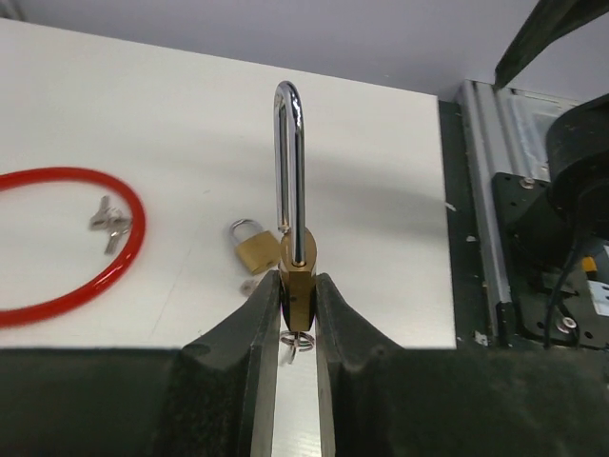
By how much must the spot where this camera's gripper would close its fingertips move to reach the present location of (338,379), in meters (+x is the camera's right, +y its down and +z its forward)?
(0.008, 0.000, -0.102)

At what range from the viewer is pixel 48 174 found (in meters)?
0.360

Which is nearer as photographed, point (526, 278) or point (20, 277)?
point (20, 277)

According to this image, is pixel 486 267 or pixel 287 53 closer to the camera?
pixel 486 267

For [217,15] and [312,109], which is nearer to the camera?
[312,109]

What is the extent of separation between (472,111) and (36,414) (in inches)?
22.64

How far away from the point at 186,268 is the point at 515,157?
1.332 ft

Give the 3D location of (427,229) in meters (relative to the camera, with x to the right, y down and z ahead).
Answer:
(0.121, -0.004, 0.372)

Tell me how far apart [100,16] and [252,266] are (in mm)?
536

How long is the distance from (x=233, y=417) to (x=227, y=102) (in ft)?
1.528

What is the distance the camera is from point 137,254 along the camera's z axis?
32.3 cm

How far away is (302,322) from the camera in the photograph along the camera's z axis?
0.429ft

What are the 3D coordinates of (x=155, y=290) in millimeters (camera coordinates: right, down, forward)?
(-125, 47, 304)

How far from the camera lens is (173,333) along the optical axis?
0.932 ft

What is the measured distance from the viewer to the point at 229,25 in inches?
21.94

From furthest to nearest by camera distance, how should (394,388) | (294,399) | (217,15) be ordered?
(217,15) > (294,399) > (394,388)

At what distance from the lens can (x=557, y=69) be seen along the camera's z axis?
52.8 cm

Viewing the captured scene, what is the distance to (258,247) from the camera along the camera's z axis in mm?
326

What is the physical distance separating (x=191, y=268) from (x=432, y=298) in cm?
21.2

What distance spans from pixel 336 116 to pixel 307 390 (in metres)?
0.336

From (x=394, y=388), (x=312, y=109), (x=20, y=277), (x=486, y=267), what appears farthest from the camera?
(x=312, y=109)

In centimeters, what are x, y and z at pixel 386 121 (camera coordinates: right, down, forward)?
(10.3, -14.5, 47.7)

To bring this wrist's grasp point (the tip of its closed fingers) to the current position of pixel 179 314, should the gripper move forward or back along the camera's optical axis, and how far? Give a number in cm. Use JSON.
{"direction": "forward", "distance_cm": 14.5}

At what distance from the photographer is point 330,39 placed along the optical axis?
550mm

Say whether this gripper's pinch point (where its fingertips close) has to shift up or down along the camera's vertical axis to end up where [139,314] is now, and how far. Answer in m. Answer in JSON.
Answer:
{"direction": "down", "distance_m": 0.045}

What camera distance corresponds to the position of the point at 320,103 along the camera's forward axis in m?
0.487

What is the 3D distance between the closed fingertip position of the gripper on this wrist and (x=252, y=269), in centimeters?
17.0
